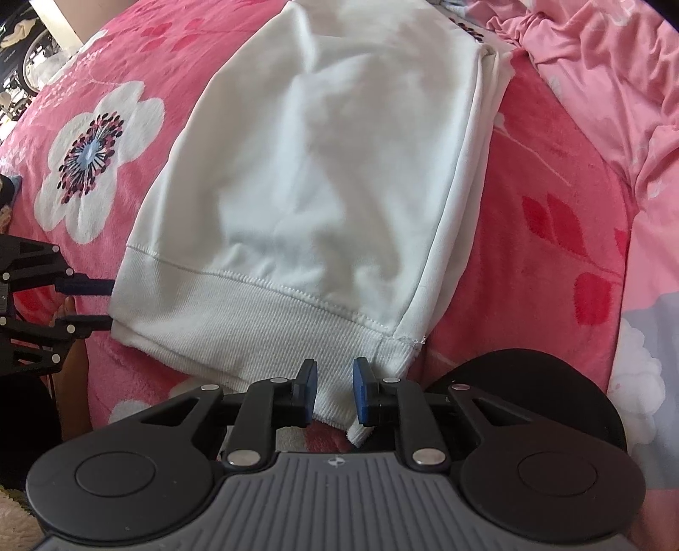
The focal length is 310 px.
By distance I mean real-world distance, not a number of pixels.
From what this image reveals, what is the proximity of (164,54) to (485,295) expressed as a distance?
51.9cm

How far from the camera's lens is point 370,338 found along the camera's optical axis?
16.2 cm

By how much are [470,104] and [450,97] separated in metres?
0.020

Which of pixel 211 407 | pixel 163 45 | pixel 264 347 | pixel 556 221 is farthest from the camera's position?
pixel 163 45

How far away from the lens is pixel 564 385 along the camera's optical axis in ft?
0.491

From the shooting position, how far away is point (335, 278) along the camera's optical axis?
183 millimetres

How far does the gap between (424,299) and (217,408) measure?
129mm

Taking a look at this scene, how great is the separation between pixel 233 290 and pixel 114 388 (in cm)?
16.1

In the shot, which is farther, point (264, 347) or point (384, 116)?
point (384, 116)

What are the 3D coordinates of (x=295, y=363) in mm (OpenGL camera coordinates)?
(-22, -38, -165)

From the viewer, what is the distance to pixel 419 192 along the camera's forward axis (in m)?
0.203

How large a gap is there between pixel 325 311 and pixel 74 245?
0.963 feet

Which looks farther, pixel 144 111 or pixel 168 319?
pixel 144 111

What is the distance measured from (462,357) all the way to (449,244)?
0.074 metres

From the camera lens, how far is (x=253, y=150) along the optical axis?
0.753 feet

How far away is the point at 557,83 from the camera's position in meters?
0.242

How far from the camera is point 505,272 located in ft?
0.673

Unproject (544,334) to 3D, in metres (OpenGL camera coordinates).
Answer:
(0.152, -0.031, -0.195)

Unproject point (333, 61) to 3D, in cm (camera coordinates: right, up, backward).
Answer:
(-0.3, 22.7, -25.3)

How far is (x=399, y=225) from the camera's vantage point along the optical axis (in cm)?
19.6

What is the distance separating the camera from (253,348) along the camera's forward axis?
0.550 ft

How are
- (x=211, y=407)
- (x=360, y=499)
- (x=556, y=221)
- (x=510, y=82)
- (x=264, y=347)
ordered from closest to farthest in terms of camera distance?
(x=360, y=499)
(x=211, y=407)
(x=264, y=347)
(x=556, y=221)
(x=510, y=82)

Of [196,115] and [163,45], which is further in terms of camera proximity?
[163,45]
